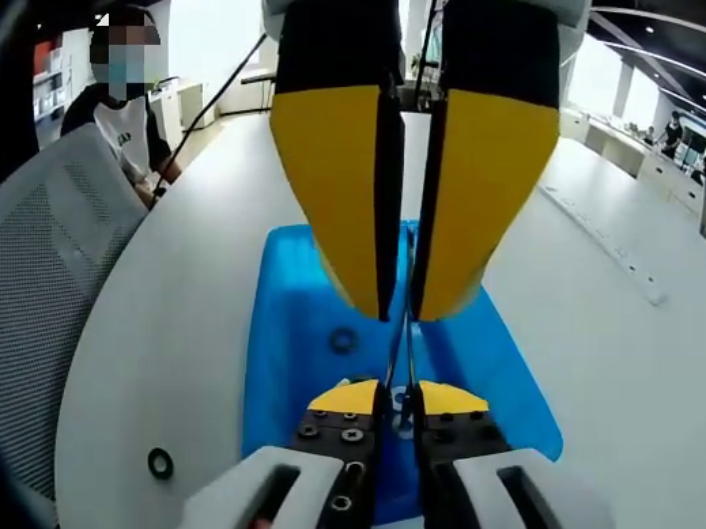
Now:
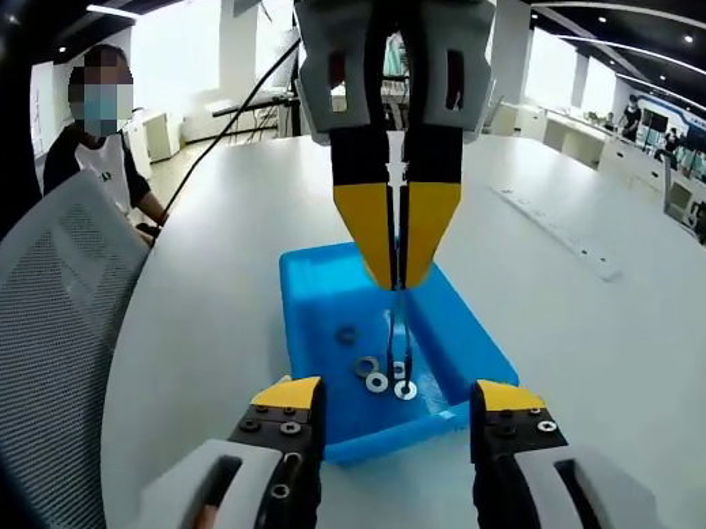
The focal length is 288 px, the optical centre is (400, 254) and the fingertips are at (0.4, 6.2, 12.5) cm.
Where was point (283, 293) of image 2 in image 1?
[261, 277]
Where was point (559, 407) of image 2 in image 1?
[579, 442]
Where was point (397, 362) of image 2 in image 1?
[400, 387]
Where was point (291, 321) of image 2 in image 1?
[265, 314]
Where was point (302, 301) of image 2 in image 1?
[291, 290]
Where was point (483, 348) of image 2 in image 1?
[513, 373]
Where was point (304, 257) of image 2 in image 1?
[300, 235]
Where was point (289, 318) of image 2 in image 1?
[261, 310]
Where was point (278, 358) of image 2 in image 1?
[246, 357]
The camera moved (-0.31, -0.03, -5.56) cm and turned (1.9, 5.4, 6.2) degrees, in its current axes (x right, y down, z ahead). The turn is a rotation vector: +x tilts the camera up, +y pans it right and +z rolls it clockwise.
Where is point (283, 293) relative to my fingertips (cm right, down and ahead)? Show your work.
Same point in image 1: (261, 277)
Lens distortion: small
With the camera's turn undone = (261, 277) rotated by (-1.9, -5.4, -6.2) degrees = (229, 305)
Parallax in x = 229 - 283 = -54 px
Pixels from centre = 229 - 400 = -171 px
Depth = (focal length * move right - pixels from centre * move ahead) / parallax = (288 * (-0.31) - (-171) * (-5.56)) / (-54) = (-89.28 - 950.76) / (-54) = -1040.04 / (-54) = 19.3 cm
Right of the camera ~ -8.3 cm
Down from the camera ~ 2.7 cm
Offset = (right, down, depth) - fingertips = (-8.3, 2.7, 19.3) - (0.4, 6.2, 12.5) = (-8.7, -3.5, 6.8) cm
Between the fingers? no
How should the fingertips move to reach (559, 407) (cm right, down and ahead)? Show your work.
Same point in image 1: (579, 442)
Lens distortion: too large to triangulate
Estimated depth ~ 17.8 cm
Right of the camera ~ 12.6 cm
Down from the camera ~ 12.0 cm
Offset = (right, down, depth) - fingertips = (12.6, 12.0, 17.8) - (0.4, 6.2, 12.5) = (12.2, 5.8, 5.3) cm
Between the fingers? no
